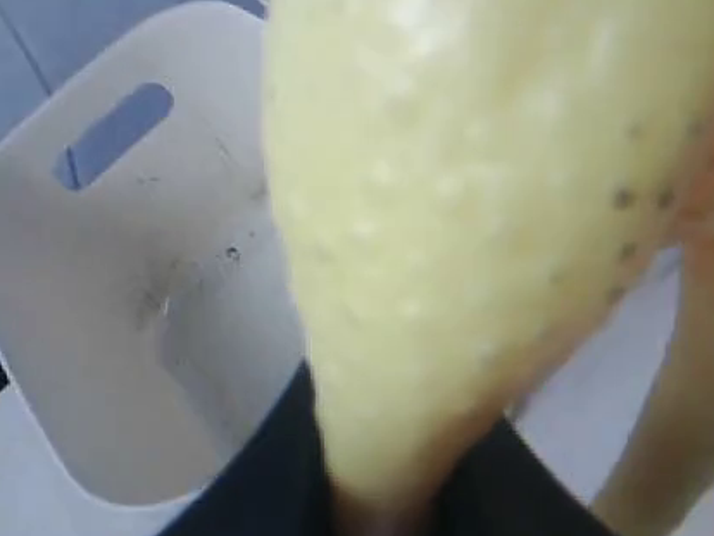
The camera sees pixel column 450, row 293 at a depth of 7cm.
Taking depth into account, pixel column 273, row 462 and pixel column 620, row 436 are 32cm apart.
As far as I can tell, pixel column 187, row 64 is 45cm from the camera.
From the viewpoint of this photo, pixel column 273, row 462 is 9cm away.
Pixel column 620, row 436 is at a depth of 38cm.
Comparing how far pixel column 230, row 261 and pixel column 344, row 524 are from the camera, the farther is pixel column 230, row 261.
Pixel column 273, row 349 sits 48cm from the camera.
